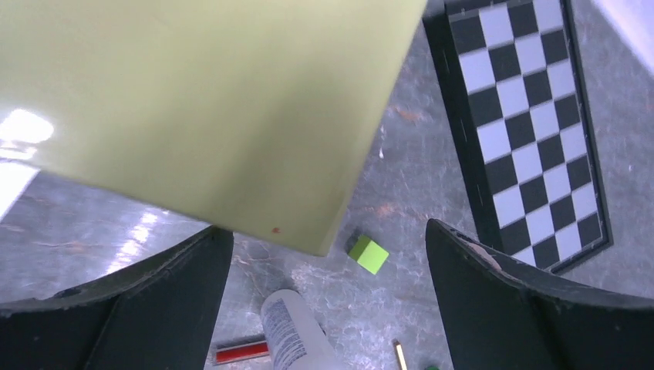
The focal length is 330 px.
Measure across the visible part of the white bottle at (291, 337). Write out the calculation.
Real span ~ 4.0 cm
Edges: (269, 348), (318, 325)
Span in pixels = sqrt((318 - 269)**2 + (348 - 325)**2) = 54 px
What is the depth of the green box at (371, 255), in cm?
31.1
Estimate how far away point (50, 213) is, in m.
0.25
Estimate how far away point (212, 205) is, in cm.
11.3
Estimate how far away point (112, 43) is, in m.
0.10
